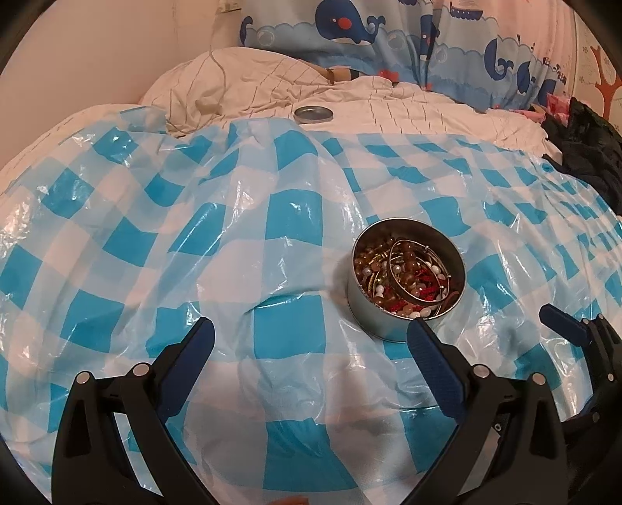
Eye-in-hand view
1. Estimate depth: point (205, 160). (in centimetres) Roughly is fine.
Roughly 35 centimetres.
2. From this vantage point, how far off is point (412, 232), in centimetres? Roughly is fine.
Roughly 21 centimetres.
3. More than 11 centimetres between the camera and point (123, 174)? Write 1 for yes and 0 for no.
1
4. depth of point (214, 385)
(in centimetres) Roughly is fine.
Roughly 15 centimetres.
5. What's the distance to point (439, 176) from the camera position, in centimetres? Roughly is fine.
Roughly 31 centimetres.
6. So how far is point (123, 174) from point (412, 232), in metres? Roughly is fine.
Roughly 0.35 metres.
